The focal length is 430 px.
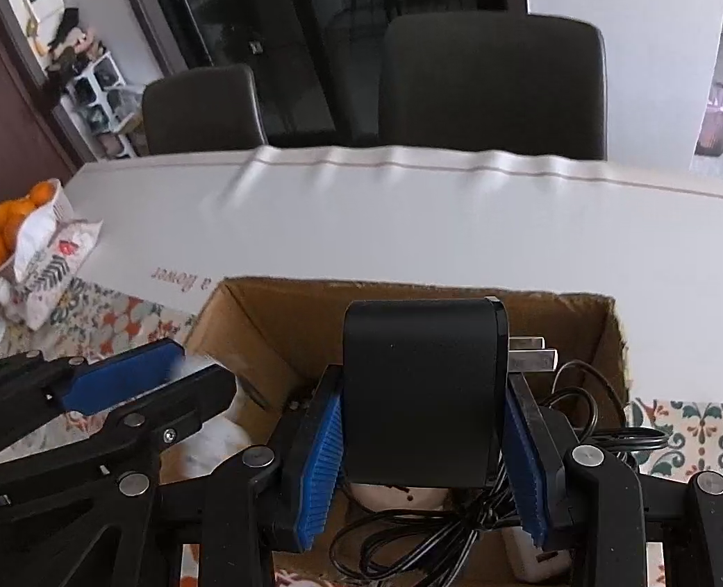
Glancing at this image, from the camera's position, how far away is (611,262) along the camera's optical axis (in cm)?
36.4

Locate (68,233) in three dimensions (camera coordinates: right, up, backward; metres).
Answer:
(-0.503, 0.090, -0.598)

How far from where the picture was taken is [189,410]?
0.445ft

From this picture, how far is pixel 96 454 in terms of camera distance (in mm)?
96

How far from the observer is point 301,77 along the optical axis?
1.655m

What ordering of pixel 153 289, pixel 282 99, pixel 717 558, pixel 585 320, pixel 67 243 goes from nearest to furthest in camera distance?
pixel 717 558 < pixel 585 320 < pixel 153 289 < pixel 67 243 < pixel 282 99

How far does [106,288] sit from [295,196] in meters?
0.323

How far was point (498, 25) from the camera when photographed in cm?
53.5

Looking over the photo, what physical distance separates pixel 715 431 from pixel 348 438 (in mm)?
319

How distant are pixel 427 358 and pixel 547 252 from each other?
1.105ft

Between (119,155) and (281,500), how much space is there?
2.340 meters

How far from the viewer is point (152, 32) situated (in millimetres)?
1480

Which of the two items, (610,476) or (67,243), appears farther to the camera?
(67,243)

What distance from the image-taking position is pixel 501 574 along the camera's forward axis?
240 mm

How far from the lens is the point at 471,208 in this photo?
1.494 feet

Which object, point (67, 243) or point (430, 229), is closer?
point (430, 229)

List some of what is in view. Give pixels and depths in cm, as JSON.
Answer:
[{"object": "white cloth", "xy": [485, 220], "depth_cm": 44.0}, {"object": "black power adapter", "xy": [424, 400], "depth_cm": 10.8}, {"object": "open cardboard box", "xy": [276, 317], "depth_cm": 28.2}]

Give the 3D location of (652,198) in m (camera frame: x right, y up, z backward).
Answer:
(0.324, 0.104, -0.392)
